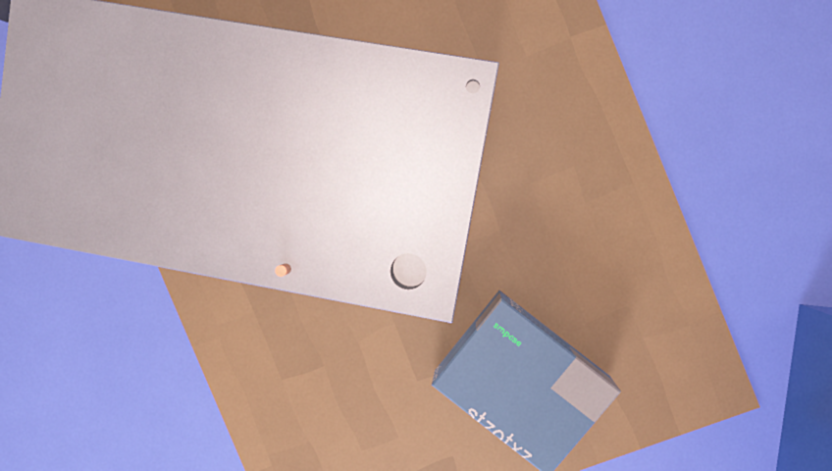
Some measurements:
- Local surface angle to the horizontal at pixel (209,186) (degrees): 0
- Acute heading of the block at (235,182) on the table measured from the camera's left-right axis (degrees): 10
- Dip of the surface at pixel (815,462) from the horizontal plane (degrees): 90
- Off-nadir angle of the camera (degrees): 7
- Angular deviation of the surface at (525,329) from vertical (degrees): 90
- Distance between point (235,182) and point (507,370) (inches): 6
